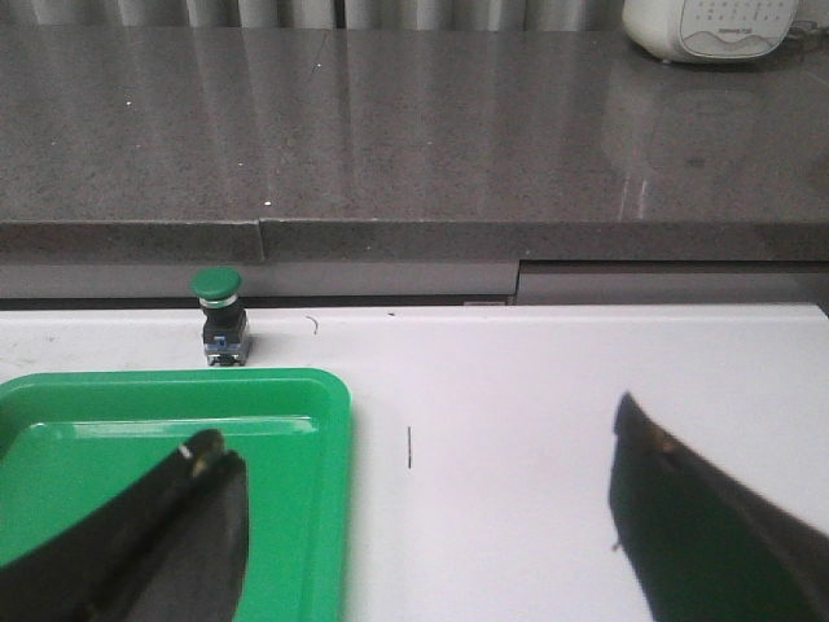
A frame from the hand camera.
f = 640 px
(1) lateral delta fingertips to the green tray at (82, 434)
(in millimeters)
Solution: Close to 241mm to the left.
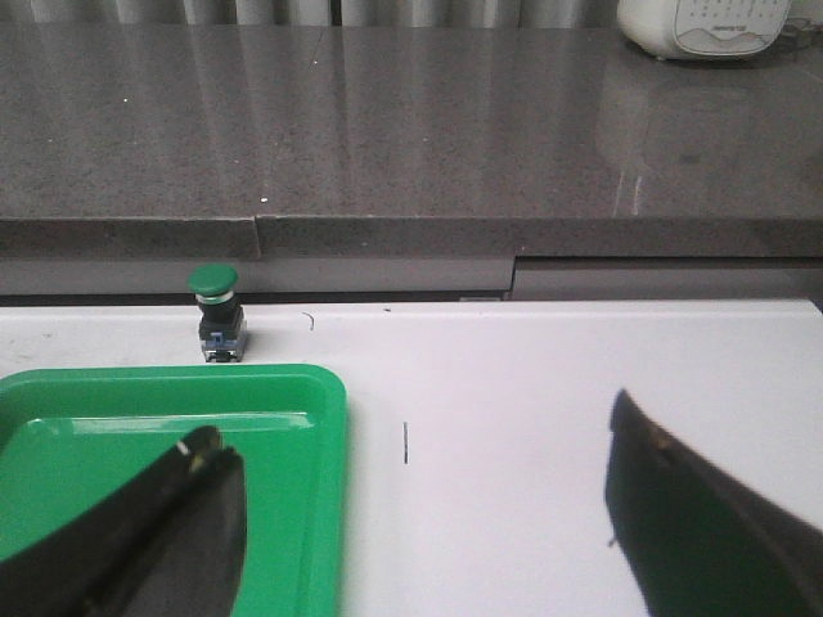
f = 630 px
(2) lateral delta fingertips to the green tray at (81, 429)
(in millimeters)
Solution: Close to 240mm to the left.
